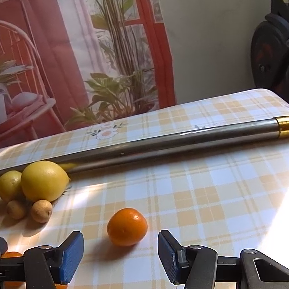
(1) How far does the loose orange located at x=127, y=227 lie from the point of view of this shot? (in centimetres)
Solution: Roughly 22.6 cm.
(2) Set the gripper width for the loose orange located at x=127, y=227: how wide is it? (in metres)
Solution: Roughly 0.039 m.
